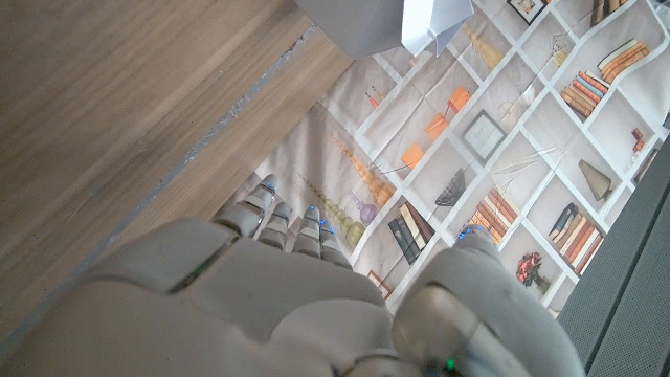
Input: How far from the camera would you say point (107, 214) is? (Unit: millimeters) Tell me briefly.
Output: Point (107, 214) sits 203 mm from the camera.
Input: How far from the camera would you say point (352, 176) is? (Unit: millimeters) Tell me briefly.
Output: Point (352, 176) sits 535 mm from the camera.
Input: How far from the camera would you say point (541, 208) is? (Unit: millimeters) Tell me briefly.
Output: Point (541, 208) sits 622 mm from the camera.
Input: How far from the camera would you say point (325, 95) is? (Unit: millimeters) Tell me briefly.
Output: Point (325, 95) sits 537 mm from the camera.
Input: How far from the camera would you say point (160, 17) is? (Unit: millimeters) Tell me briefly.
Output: Point (160, 17) sits 129 mm from the camera.
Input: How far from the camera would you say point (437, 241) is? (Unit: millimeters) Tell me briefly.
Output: Point (437, 241) sits 567 mm from the camera.
